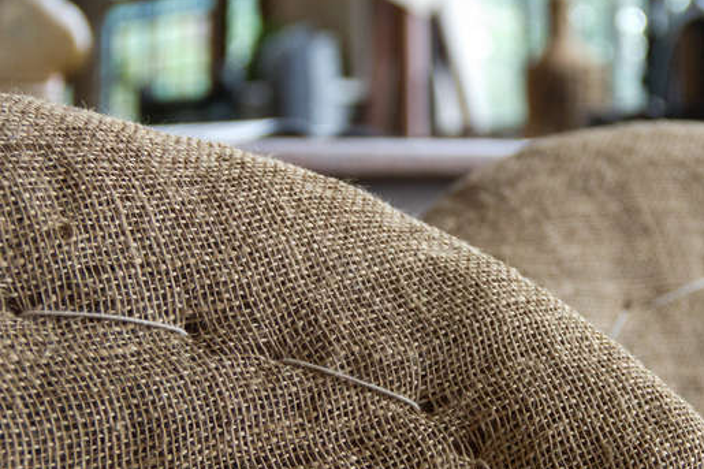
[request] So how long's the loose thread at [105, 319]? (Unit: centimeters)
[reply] Estimated 5.2 cm.
